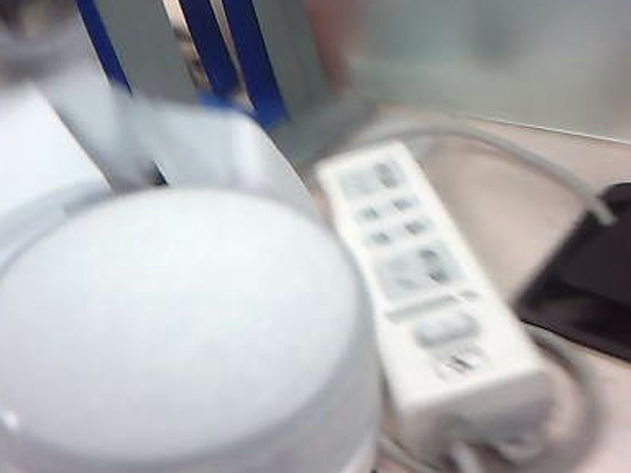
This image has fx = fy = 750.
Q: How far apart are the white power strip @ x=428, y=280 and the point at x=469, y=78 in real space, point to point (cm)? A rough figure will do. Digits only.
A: 21
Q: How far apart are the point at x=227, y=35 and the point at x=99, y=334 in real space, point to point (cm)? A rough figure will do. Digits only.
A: 48
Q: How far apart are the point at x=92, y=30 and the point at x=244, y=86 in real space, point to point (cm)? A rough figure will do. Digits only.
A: 13
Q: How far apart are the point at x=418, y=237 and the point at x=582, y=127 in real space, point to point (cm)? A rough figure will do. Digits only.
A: 16
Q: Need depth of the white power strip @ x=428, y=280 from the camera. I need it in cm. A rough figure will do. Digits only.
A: 33
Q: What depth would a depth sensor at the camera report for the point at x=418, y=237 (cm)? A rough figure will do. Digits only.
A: 35
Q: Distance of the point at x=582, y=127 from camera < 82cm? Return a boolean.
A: True
